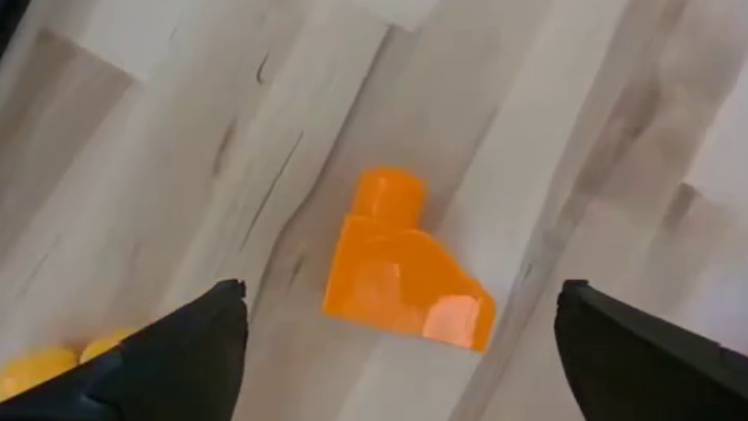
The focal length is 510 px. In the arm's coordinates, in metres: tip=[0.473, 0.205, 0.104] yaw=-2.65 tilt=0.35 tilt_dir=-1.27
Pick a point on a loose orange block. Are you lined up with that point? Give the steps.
Loose orange block: pixel (404, 275)
Spot straight below the gripper: (372, 266)
Offset right in the image: about 0.012 m
Offset up in the image: about -0.004 m
Image right, in the arm's axes = (cos(yaw), sin(yaw)) = (cos(-2.65), sin(-2.65)) = (-0.882, -0.472)
Image up, in the arm's axes = (-sin(yaw), cos(yaw)) = (0.472, -0.882)
Move = offset right * image right + offset up * image up = 0.012 * (-0.882, -0.472) + (-0.004) * (0.472, -0.882) = (-0.012, -0.002) m
Goal = tip + move = (0.473, 0.205) + (-0.012, -0.002) = (0.461, 0.203) m
Distance to move = sqrt((-0.012)^2 + (-0.002)^2) = 0.012 m
Lined up (within 0.02 m)? 0.012 < 0.02, so yes
